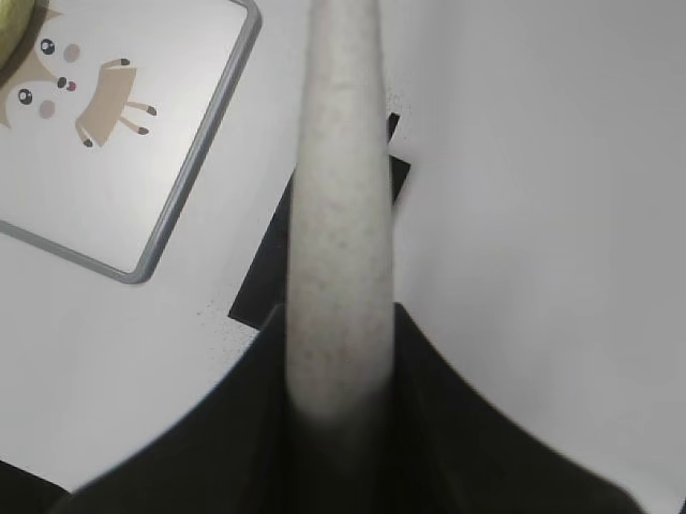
<question>The knife @ column 340, row 194 — depth (cm)?</question>
<answer>8.9</answer>
<question>Which of these is closer to the viewer: the surface at column 139, row 402 or the surface at column 270, row 486?</question>
<answer>surface at column 270, row 486</answer>
<question>Say the depth of the surface at column 299, row 310. [cm]</question>
<answer>9.2</answer>
<question>Compute the depth of the surface at column 252, row 395 in camera coordinates. [cm]</question>
<answer>8.1</answer>
